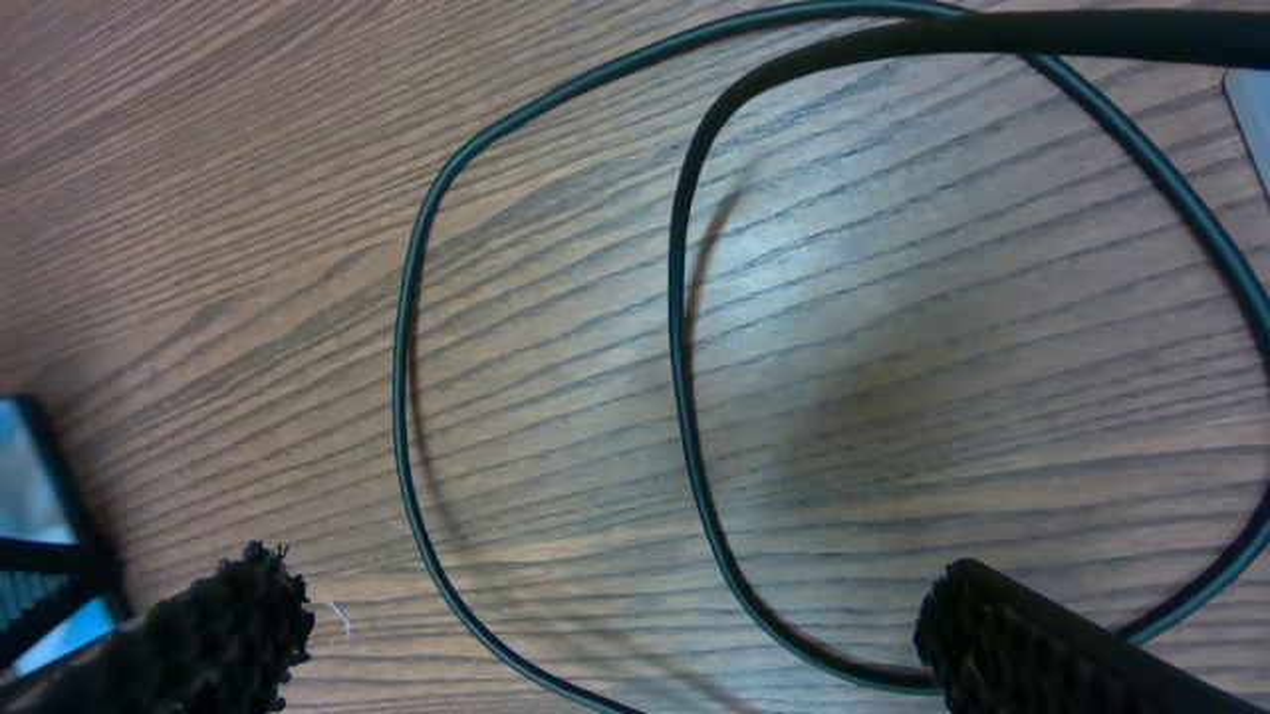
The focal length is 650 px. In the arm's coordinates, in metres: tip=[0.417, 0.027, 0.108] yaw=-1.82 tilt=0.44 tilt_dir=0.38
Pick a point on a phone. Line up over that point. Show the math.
Phone: pixel (42, 504)
Where the gripper would land: (727, 436)
Error right in the image ≈ -0.310 m
Error up in the image ≈ -0.049 m
Image right, in the arm's axes = (cos(yaw), sin(yaw)) = (cos(-1.82), sin(-1.82)) = (-0.247, -0.969)
Image up, in the arm's axes = (-sin(yaw), cos(yaw)) = (0.969, -0.247)
Move = error right * image right + error up * image up = -0.310 * (-0.247, -0.969) + (-0.049) * (0.969, -0.247) = (0.029, 0.312) m
Target = tip + move = (0.417, 0.027) + (0.029, 0.312) = (0.446, 0.339) m
Distance to move = sqrt(0.029^2 + 0.312^2) = 0.313 m
Lined up to begin with (within 0.02 m)? 0.313 >= 0.02, so no
